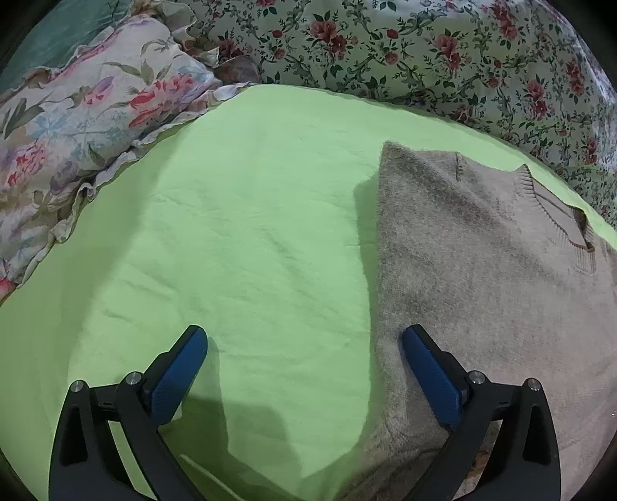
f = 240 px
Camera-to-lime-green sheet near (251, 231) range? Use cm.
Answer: 15.0 centimeters
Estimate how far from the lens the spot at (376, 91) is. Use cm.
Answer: 25.1 centimeters
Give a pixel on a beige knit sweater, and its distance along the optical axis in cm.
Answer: (482, 270), 11.6 centimeters
